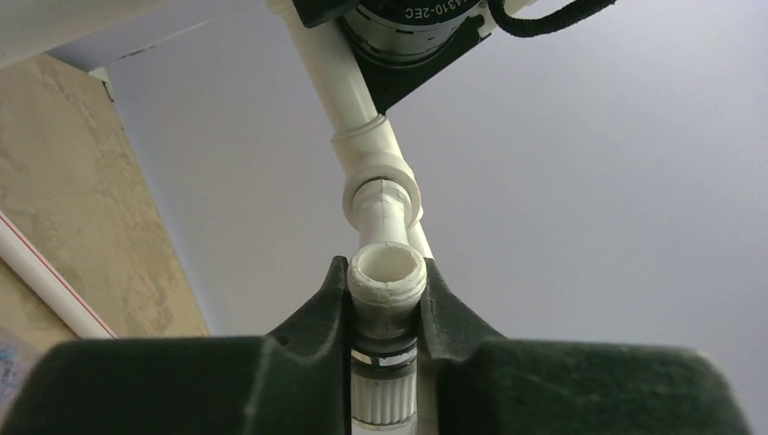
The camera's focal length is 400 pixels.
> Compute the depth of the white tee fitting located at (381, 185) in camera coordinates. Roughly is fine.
18 centimeters or so.
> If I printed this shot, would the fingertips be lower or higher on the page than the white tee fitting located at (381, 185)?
In the shot, the fingertips appear lower than the white tee fitting located at (381, 185).
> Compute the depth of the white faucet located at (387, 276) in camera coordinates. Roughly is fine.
12 centimeters or so.
